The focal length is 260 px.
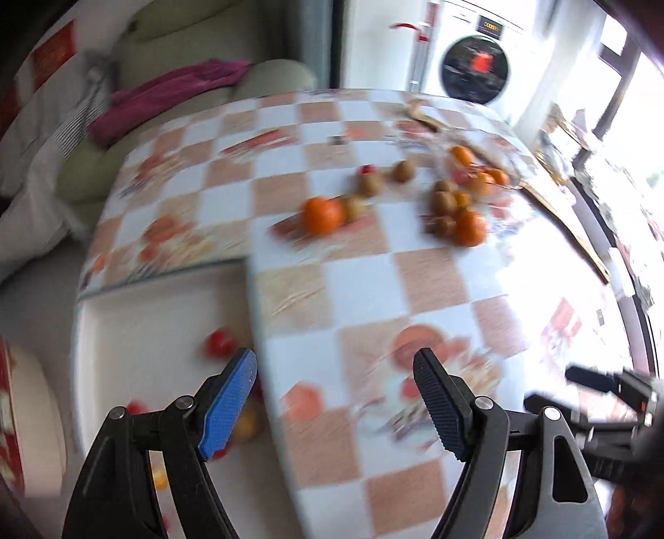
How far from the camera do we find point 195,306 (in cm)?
20.7

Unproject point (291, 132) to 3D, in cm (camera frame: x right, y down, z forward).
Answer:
(-6.3, -22.3, 32.8)

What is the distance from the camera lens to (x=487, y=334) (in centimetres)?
20.9

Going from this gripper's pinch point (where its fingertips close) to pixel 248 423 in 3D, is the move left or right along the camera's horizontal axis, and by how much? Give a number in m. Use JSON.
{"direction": "left", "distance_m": 0.059}

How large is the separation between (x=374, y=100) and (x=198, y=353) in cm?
47.5

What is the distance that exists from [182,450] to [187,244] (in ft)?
0.779

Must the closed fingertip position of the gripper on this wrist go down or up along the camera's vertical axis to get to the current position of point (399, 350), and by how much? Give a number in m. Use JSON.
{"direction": "down", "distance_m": 0.021}

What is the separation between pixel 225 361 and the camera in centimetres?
18.8

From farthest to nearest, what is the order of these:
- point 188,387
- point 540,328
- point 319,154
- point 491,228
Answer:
point 319,154 > point 491,228 > point 540,328 > point 188,387

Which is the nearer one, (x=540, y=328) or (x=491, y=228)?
(x=540, y=328)

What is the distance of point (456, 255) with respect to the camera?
0.245 metres

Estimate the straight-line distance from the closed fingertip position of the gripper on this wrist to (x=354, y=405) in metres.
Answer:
0.080

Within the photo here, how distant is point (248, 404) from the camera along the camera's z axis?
0.174 meters

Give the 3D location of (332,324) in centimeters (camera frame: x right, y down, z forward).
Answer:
(-0.1, 3.4, 21.0)

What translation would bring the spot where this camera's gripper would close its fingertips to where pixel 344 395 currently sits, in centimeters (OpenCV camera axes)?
(0.8, 5.2, 5.4)

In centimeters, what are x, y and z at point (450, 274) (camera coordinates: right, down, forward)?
(11.5, -0.8, 23.5)

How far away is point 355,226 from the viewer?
25.4 centimetres

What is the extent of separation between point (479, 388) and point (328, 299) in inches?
6.20

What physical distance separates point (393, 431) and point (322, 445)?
56mm

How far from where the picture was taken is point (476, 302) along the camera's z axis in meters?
0.222

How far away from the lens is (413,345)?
0.668 feet

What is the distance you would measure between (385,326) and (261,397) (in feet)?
0.382

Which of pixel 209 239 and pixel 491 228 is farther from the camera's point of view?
pixel 491 228

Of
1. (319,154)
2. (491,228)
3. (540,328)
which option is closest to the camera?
(540,328)

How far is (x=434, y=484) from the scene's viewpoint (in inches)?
5.93

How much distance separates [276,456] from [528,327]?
0.877ft
